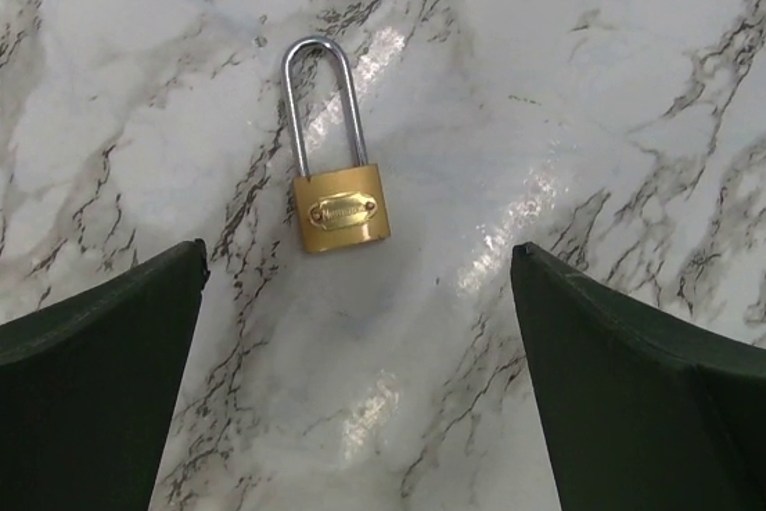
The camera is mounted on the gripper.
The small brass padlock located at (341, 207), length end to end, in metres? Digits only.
0.075
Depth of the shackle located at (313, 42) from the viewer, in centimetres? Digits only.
19.4
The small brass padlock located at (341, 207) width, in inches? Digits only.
1.0
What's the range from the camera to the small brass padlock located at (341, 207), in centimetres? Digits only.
18.5
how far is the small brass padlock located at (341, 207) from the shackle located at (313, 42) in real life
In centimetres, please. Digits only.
6.0
